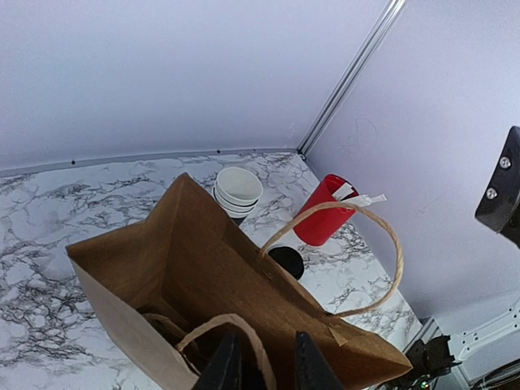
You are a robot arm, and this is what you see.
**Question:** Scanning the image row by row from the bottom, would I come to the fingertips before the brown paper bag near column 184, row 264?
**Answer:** yes

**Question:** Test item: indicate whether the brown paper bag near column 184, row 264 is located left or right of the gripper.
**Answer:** left

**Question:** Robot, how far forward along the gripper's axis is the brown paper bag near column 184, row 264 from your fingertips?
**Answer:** 185 mm

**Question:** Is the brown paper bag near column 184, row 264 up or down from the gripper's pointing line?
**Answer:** down

